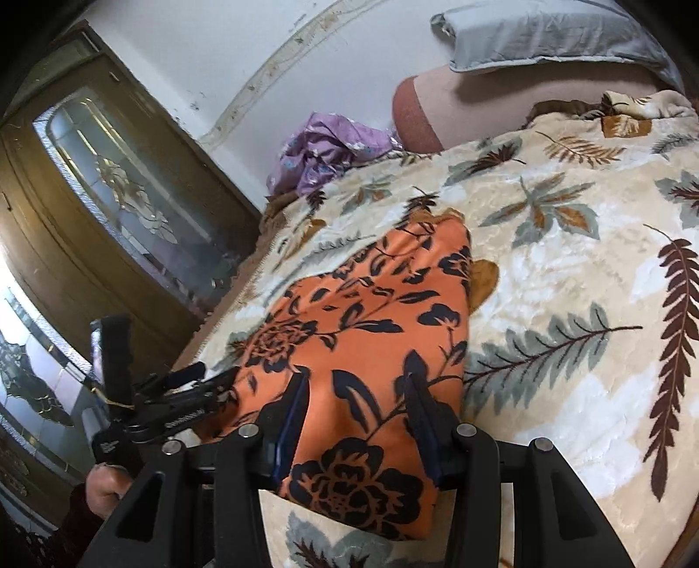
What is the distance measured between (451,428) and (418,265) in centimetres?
18.4

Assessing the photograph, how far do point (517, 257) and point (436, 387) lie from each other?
0.559 ft

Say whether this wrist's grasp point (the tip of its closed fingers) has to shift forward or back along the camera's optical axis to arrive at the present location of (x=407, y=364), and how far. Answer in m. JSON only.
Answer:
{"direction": "forward", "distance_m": 0.031}

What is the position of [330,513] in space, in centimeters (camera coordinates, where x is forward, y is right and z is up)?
(12.5, -1.4, -12.5)

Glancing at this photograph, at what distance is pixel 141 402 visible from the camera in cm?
15.5

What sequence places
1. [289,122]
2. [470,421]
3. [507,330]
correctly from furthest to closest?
1. [289,122]
2. [507,330]
3. [470,421]

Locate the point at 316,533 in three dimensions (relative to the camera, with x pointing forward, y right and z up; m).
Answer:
(0.155, -0.029, -0.182)

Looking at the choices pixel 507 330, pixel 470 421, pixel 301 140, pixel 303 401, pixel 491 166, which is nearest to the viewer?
pixel 303 401

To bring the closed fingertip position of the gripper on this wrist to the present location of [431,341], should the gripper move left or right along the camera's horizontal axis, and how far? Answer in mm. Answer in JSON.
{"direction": "right", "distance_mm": 49}

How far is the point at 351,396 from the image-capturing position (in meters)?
0.159

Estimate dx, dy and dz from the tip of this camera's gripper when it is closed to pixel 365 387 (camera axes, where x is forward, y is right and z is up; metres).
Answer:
(0.030, 0.006, -0.013)

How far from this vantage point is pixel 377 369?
6.48 inches

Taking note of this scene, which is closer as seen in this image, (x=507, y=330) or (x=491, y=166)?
(x=507, y=330)

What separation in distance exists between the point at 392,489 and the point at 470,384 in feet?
0.330

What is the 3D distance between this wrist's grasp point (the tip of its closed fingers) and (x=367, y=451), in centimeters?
4.7

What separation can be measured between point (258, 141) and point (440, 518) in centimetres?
130.9

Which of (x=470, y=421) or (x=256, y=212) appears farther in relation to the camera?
(x=256, y=212)

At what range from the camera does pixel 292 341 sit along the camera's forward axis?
23.2 centimetres

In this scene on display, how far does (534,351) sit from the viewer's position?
0.166m

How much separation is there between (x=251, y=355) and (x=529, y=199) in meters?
0.371

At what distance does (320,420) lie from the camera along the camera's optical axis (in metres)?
0.157

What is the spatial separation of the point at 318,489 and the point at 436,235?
0.230m

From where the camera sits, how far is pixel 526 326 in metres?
0.183

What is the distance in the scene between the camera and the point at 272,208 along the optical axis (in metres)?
0.783

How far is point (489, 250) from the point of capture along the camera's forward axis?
0.260 meters

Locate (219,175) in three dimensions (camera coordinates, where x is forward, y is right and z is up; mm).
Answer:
(1039, -637, 621)

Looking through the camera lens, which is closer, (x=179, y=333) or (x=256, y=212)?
(x=179, y=333)
